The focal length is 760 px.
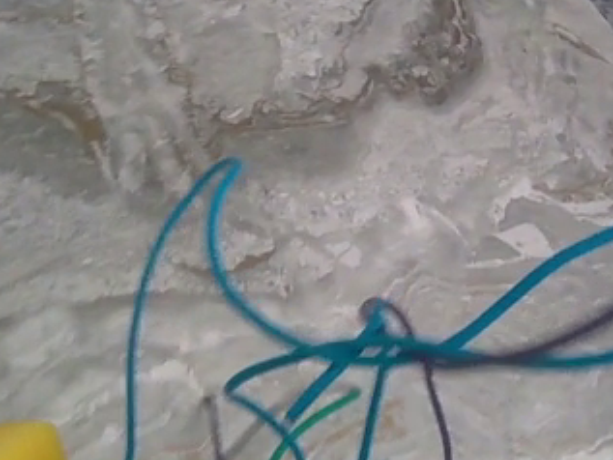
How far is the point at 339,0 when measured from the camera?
39.1cm

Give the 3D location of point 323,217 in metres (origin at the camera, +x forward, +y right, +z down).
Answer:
(0.323, 0.008, -0.006)

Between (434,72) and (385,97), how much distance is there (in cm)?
4.4

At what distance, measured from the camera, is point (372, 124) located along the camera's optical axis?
0.362 metres

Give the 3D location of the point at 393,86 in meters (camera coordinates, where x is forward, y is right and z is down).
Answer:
(0.381, 0.044, -0.073)

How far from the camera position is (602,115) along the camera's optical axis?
46.3 cm

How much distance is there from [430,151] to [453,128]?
26 millimetres

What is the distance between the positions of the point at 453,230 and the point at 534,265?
0.050 m

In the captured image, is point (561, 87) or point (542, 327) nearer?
point (542, 327)

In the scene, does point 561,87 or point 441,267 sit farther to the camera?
point 561,87

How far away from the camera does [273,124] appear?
0.333 meters

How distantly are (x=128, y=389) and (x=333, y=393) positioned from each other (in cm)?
7.5

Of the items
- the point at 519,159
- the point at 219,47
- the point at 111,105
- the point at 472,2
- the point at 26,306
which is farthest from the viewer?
the point at 472,2

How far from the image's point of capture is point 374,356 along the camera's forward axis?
0.304 metres

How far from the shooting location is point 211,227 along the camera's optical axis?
297 mm

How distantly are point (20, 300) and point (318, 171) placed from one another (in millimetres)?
134

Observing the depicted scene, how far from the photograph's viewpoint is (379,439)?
0.289 metres

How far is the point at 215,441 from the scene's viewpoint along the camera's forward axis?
0.856 ft

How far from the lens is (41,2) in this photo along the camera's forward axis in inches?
12.05

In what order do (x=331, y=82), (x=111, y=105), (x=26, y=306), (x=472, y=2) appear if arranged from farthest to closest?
(x=472, y=2), (x=331, y=82), (x=111, y=105), (x=26, y=306)

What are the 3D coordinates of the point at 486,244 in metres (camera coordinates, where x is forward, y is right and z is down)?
(0.362, 0.087, 0.007)

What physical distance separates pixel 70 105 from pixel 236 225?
7.6 centimetres

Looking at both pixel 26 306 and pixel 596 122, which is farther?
pixel 596 122
